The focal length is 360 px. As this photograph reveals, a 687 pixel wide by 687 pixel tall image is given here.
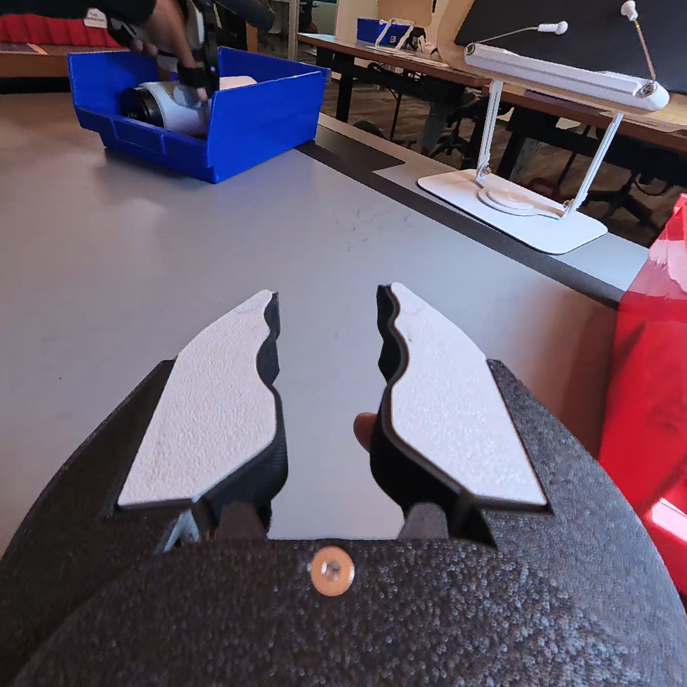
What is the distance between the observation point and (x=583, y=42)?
0.344m

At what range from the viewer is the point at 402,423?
77 millimetres

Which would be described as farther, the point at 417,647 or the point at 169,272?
the point at 169,272

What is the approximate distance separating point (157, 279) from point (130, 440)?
25.4 centimetres

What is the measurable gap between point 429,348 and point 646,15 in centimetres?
44.9

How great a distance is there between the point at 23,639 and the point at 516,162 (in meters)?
2.241

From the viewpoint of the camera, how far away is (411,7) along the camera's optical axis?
169.5 cm

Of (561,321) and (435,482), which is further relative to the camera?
(561,321)

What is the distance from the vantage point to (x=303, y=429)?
0.705 ft

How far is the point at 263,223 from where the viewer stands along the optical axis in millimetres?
375

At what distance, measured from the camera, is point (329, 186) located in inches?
18.54

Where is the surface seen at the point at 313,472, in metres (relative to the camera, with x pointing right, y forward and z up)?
(-0.016, 0.198, -0.067)

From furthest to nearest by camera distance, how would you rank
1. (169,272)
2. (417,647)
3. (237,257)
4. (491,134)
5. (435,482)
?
(491,134), (237,257), (169,272), (435,482), (417,647)

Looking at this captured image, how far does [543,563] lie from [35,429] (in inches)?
9.22

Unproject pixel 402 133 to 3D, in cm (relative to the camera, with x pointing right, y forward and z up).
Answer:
(56.5, 335.8, 203.9)

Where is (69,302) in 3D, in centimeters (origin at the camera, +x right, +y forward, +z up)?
(-20.0, 25.7, 3.1)

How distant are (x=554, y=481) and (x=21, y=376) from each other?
268mm

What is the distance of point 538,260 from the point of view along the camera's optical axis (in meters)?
0.402

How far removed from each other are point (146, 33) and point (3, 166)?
0.222 meters

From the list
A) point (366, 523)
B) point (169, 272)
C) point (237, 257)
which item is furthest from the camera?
point (237, 257)

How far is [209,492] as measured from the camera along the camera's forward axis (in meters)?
0.065

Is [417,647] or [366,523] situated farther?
[366,523]

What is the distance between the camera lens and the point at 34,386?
0.682ft
